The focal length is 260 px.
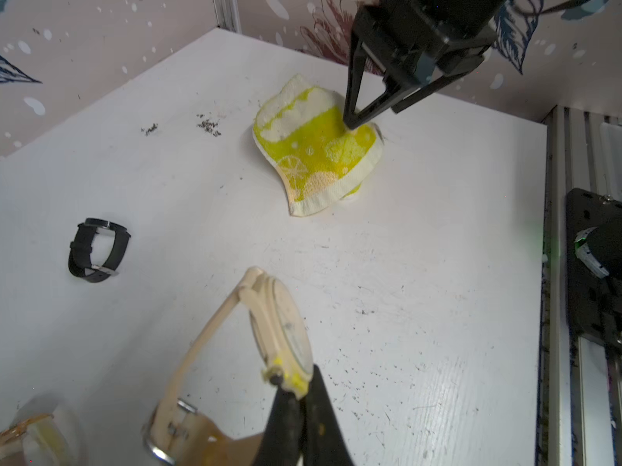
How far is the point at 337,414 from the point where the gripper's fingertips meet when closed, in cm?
16.6

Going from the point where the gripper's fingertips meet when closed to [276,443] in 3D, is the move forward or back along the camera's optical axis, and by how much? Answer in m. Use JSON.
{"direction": "back", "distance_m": 0.033}

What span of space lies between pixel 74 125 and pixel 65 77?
0.279 feet

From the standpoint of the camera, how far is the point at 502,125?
1.475ft

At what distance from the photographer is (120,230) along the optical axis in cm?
27.7

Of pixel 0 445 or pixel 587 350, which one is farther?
pixel 587 350

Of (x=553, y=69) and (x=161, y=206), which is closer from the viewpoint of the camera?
(x=161, y=206)

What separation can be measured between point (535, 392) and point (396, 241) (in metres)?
0.17

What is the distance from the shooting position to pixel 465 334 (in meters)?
0.27

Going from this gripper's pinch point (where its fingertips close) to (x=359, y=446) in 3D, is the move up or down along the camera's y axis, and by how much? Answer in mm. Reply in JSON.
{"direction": "down", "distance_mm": 114}

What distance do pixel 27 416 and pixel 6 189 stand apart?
0.29m

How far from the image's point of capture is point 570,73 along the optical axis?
17.49 inches

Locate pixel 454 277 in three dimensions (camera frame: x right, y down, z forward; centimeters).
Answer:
(15.8, 4.7, 30.1)

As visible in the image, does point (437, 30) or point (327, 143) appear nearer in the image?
point (437, 30)

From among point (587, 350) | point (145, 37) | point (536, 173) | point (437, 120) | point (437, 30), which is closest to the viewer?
point (437, 30)

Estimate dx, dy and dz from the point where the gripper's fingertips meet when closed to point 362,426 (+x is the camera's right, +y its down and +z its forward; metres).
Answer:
(0.047, 0.104, 0.129)

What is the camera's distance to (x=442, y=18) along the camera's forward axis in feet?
0.60

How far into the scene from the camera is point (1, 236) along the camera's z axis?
29.8cm

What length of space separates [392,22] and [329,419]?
0.23 meters

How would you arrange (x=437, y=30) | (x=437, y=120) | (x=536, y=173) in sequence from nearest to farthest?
(x=437, y=30) < (x=536, y=173) < (x=437, y=120)

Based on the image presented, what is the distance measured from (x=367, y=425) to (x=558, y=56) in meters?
0.58

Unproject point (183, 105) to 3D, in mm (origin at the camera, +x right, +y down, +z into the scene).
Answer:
(-224, -210, 444)

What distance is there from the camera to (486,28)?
212 millimetres

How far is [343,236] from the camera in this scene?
1.055ft

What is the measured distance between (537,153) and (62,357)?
0.65 m

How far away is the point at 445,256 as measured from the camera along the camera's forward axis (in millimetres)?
314

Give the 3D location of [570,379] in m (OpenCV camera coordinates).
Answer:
(0.240, 0.128, 0.257)
